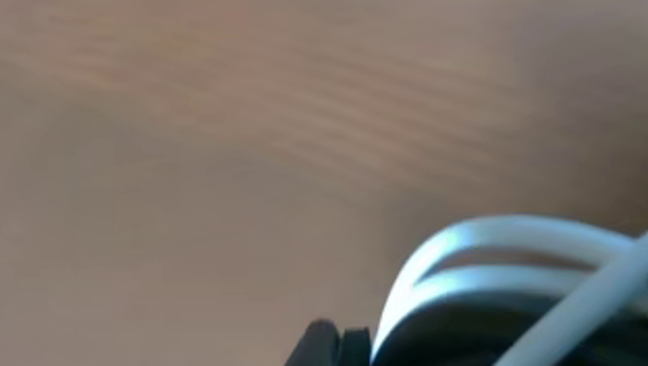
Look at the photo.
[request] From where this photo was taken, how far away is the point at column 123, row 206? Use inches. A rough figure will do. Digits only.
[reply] 13
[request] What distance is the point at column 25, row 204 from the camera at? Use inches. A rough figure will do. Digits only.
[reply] 13
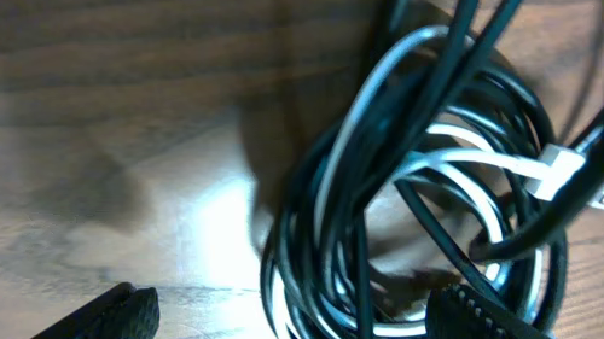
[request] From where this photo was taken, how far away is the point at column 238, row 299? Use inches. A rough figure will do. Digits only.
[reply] 5
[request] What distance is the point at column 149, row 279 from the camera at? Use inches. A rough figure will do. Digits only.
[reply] 5
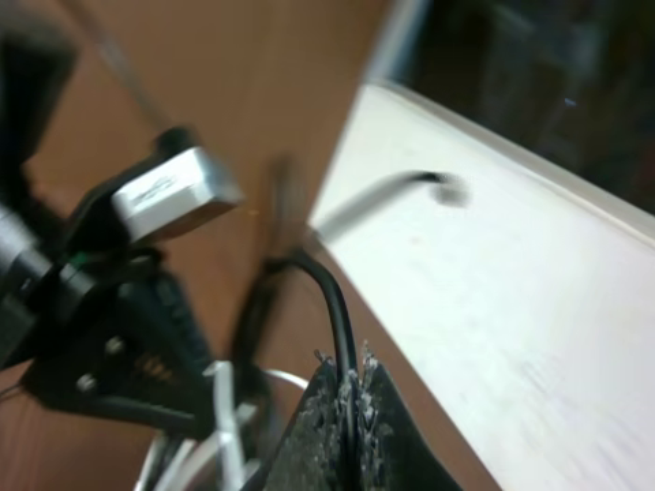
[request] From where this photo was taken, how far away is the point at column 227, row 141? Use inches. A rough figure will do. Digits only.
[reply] 36
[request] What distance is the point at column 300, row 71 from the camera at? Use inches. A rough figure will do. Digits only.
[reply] 35
